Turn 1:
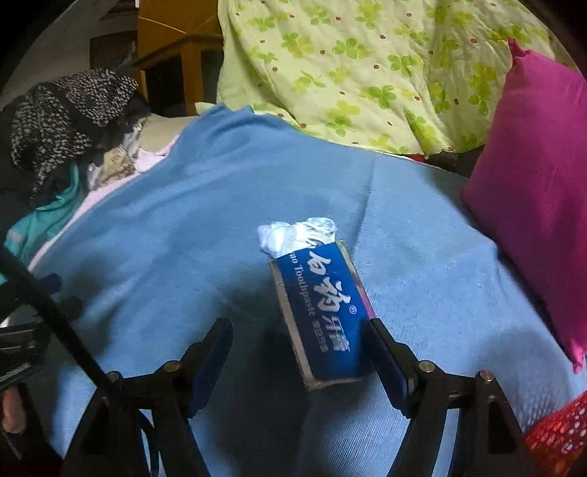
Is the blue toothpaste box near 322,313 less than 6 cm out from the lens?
no

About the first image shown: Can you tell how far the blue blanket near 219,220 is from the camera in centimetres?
28.2 cm

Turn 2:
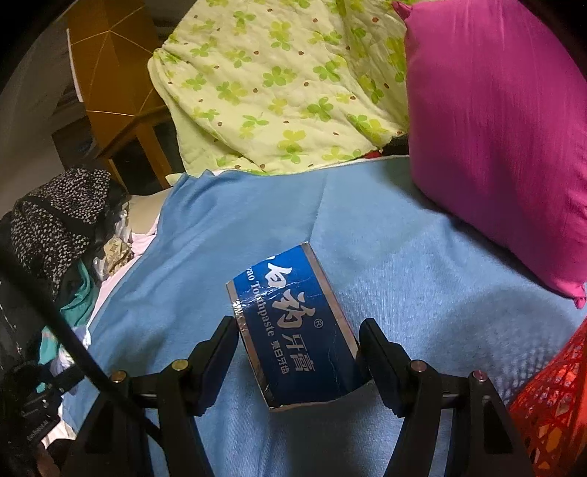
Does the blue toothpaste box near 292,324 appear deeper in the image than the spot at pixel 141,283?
no

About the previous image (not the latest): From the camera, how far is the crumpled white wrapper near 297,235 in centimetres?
21.0 cm

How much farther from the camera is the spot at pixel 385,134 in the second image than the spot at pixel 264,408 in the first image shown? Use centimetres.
51.5 cm

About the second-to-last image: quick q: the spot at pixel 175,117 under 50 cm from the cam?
no

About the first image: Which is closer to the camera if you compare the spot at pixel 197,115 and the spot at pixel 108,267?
the spot at pixel 108,267

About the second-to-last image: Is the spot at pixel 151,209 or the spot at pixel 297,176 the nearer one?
the spot at pixel 151,209

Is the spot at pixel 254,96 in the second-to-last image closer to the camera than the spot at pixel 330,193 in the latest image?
no

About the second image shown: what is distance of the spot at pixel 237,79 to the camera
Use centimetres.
73.0 cm

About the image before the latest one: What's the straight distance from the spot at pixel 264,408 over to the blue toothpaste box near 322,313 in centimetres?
7.9 cm

